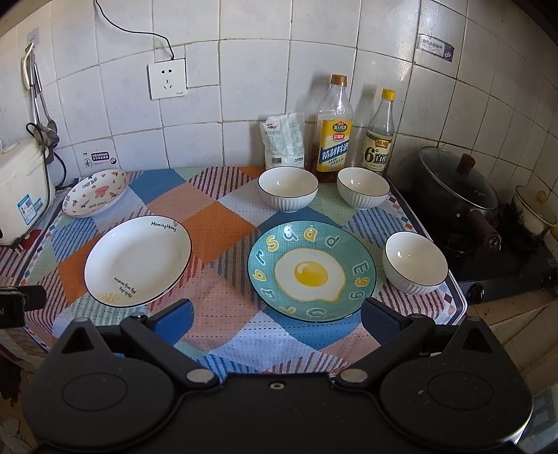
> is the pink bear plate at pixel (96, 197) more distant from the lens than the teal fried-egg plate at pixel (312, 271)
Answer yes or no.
yes
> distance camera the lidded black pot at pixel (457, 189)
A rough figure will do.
47 centimetres
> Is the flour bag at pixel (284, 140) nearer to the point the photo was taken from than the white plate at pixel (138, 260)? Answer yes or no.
no
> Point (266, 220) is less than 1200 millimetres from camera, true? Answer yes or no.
yes
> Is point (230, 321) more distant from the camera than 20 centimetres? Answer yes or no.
yes
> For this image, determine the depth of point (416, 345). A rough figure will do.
7 centimetres
